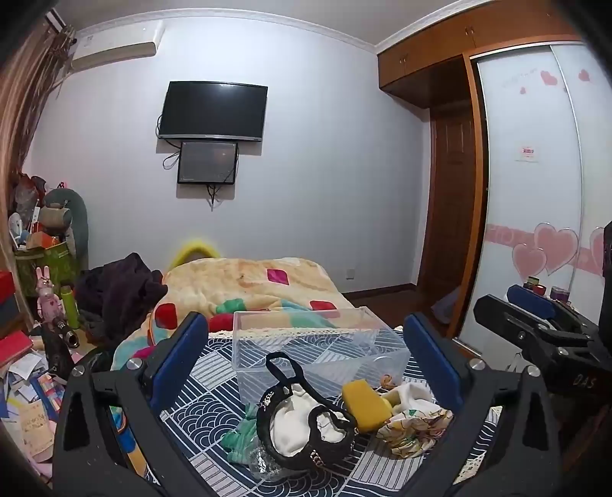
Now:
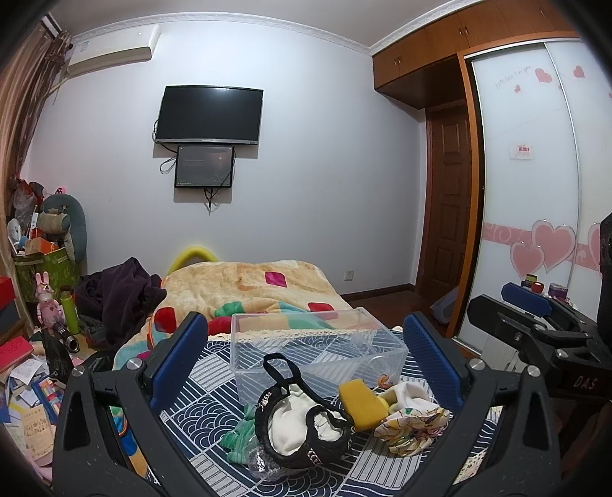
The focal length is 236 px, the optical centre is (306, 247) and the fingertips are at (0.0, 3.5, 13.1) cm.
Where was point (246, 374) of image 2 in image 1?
[248, 373]
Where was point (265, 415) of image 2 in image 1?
[267, 415]
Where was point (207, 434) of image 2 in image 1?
[207, 434]
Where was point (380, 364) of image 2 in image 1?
[383, 364]
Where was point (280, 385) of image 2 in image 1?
[283, 385]
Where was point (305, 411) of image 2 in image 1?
[307, 412]
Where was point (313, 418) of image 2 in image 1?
[315, 418]
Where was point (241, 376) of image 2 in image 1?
[243, 374]
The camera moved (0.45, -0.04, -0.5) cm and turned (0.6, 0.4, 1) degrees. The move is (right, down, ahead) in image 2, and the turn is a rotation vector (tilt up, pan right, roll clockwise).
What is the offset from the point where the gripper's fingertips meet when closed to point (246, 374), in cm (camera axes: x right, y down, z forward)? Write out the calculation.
Same point in image 1: (248, 373)
Lens distortion: too large to triangulate
Depth ≈ 24.8 cm
Right of the camera ≈ -7.2 cm
Down from the camera ≈ 15.4 cm
Offset = (right, down, depth) - fingertips = (-7.2, 15.4, 24.8) - (0.0, 3.5, 13.1) = (-7.2, 11.9, 11.7) cm
Is that point where the fingertips would close? no
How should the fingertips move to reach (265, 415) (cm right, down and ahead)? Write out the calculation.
Same point in image 1: (267, 415)
Lens distortion: too large to triangulate
Depth ≈ 19.6 cm
Right of the camera ≈ -4.2 cm
Down from the camera ≈ 17.4 cm
Offset = (right, down, depth) - fingertips = (-4.2, 17.4, 19.6) - (0.0, 3.5, 13.1) = (-4.2, 13.9, 6.5) cm
Is that point where the fingertips would close? no
